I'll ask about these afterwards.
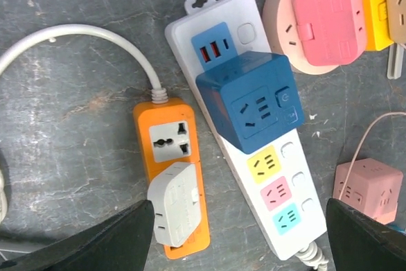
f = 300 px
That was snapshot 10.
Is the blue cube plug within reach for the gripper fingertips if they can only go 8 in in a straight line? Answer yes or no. Yes
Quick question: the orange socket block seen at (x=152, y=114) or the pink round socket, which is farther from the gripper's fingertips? The pink round socket
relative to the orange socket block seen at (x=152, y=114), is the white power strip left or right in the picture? Right
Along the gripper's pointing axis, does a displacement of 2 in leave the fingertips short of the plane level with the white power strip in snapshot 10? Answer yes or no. Yes
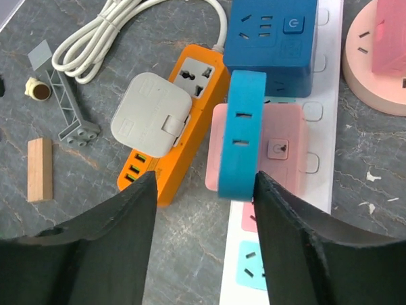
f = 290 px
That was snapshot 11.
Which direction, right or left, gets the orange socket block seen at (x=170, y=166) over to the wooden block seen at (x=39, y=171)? Left
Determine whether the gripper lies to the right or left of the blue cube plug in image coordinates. Left
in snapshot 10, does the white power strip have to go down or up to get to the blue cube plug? Up
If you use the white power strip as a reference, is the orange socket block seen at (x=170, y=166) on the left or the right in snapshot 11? Left
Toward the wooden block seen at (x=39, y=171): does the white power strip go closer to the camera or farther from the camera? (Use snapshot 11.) Farther
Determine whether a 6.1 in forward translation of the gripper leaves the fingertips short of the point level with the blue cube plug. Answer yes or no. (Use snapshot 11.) No
